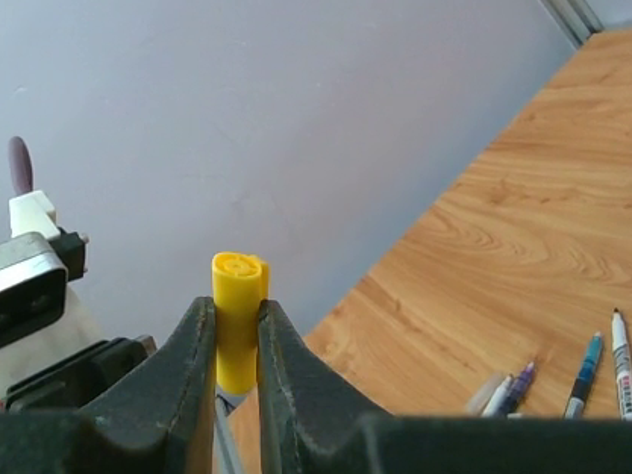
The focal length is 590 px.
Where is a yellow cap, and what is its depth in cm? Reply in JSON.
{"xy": [241, 276], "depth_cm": 13.4}
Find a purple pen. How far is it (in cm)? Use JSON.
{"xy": [522, 383], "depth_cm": 45.8}
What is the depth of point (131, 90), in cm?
73.1
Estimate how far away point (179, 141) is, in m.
0.756
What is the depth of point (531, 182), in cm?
64.6
